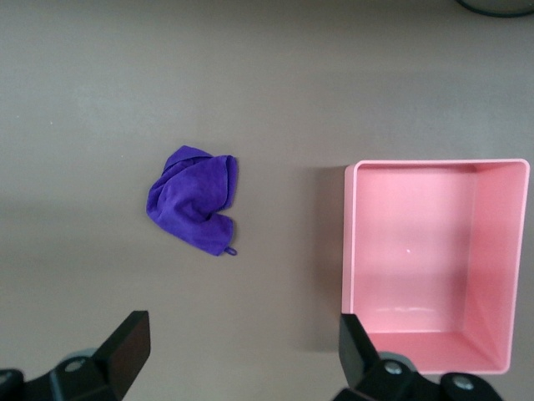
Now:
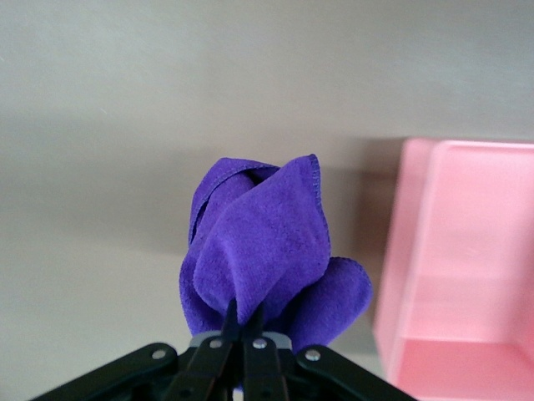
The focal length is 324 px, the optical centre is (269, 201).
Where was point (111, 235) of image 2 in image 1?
[122, 253]
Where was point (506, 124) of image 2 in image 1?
[415, 153]
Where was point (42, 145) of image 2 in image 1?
[74, 184]
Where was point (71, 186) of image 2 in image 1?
[93, 215]
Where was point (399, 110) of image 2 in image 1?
[337, 147]
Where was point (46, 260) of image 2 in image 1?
[68, 277]
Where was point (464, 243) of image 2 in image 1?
[401, 246]
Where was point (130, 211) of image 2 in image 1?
[138, 233]
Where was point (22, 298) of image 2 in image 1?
[44, 313]
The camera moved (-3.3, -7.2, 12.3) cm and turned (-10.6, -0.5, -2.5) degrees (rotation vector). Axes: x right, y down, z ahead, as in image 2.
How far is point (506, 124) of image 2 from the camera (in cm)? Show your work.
In image 1: (415, 153)
Lens distortion: small
With the camera's turn undone = (415, 153) rotated by (10.6, 0.5, 2.5) degrees = (428, 96)
Shift in x = 428 - 506 = -78 px
Pixels from centre = 428 - 269 = 159 px
Depth = (focal length * move right - pixels from centre * move ahead) / shift = (324 * (-3.3) - 159 * 12.3) / (-78) = (-1069.2 - 1955.7) / (-78) = -3024.9 / (-78) = 38.8 cm
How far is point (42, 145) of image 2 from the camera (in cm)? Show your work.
In image 1: (74, 184)
Lens distortion: small
With the camera's turn undone = (74, 184) rotated by (10.6, 0.5, 2.5) degrees = (74, 114)
Shift in x = 74 - 42 = 32 px
Pixels from centre = 74 - 269 = -195 px
Depth = (focal length * move right - pixels from centre * move ahead) / shift = (324 * (-3.3) - (-195) * 12.3) / 32 = (-1069.2 - (-2398.5)) / 32 = 1329.3 / 32 = 41.5 cm
